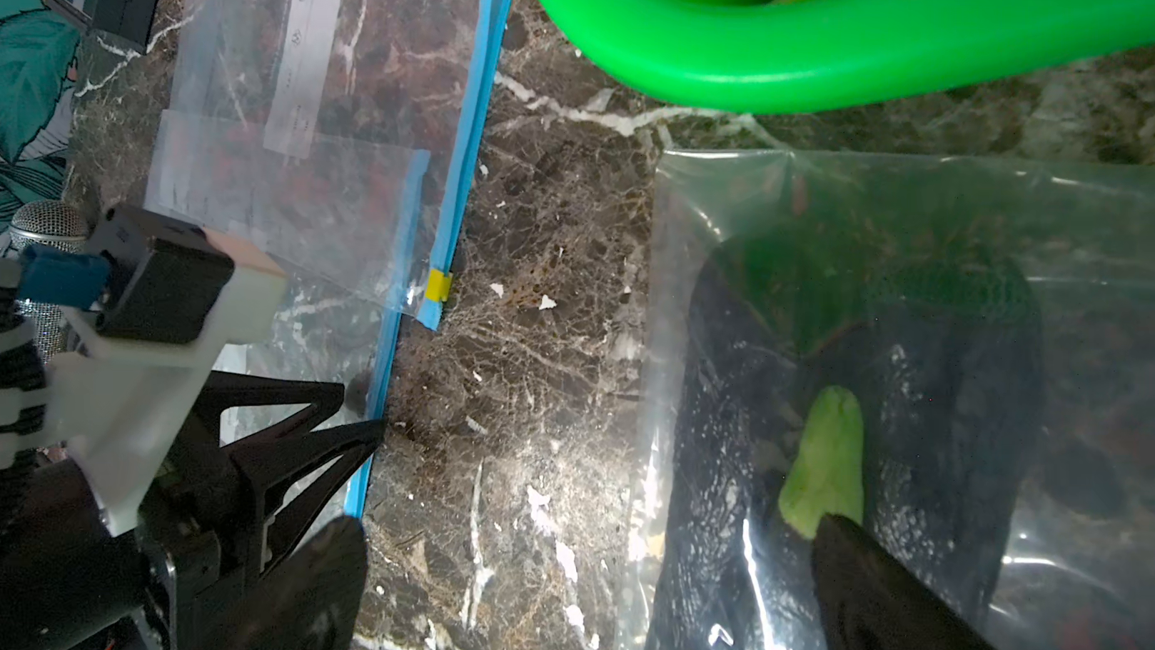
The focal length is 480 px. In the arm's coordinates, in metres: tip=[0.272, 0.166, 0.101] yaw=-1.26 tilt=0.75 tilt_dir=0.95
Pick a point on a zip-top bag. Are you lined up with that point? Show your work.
Zip-top bag: at (1128, 283)
Spot straight below the gripper: (682, 463)
Offset right in the picture ≈ 0.111 m
Offset up in the picture ≈ 0.051 m
Picture right, in the arm's axes = (cos(yaw), sin(yaw)) = (cos(-1.26), sin(-1.26)) = (0.306, -0.952)
Picture up, in the arm's axes = (-sin(yaw), cos(yaw)) = (0.952, 0.306)
Move = offset right × picture right + offset up × picture up = 0.111 × (0.306, -0.952) + 0.051 × (0.952, 0.306) = (0.083, -0.090) m
Goal = tip + move = (0.272, 0.166) + (0.083, -0.090) = (0.355, 0.076) m
Length of the move = √(0.083² + (-0.090)²) = 0.122 m
Lined up (within 0.02 m)? 0.122 ≥ 0.02, so no
